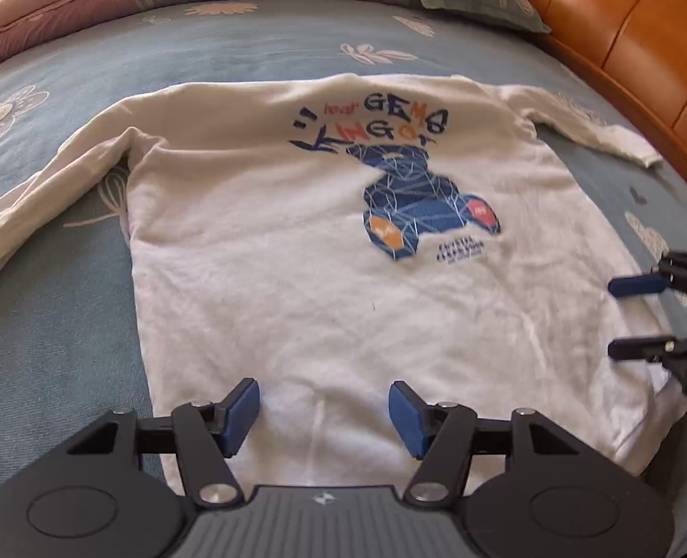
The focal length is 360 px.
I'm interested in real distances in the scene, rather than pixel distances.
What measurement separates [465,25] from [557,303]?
34.42 inches

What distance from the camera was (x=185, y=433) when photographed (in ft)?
0.25

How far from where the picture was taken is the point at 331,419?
0.15 metres

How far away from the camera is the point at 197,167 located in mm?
221

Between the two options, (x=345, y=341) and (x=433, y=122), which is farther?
(x=433, y=122)

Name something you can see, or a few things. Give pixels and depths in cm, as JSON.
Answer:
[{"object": "white bear shirt", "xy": [309, 268], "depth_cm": 19.6}, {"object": "blue bed", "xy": [34, 345], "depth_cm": 14.2}, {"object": "long sleeve", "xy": [25, 205], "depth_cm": 15.9}]

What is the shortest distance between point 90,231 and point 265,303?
13.1cm

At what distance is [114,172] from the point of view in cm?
21.9

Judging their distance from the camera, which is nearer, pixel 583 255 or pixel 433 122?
pixel 583 255

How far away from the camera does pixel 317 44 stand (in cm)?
43.4

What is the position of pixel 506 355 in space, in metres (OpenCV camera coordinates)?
(0.092, 0.041, 0.183)

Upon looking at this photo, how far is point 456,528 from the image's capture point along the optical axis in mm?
46

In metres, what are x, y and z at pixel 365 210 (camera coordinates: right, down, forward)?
(0.015, -0.044, 0.229)

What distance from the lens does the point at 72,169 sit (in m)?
0.18

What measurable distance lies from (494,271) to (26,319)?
291 mm

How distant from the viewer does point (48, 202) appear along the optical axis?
17.2 cm

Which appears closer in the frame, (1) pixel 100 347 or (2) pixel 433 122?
(1) pixel 100 347

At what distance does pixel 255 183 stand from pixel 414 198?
0.359 feet
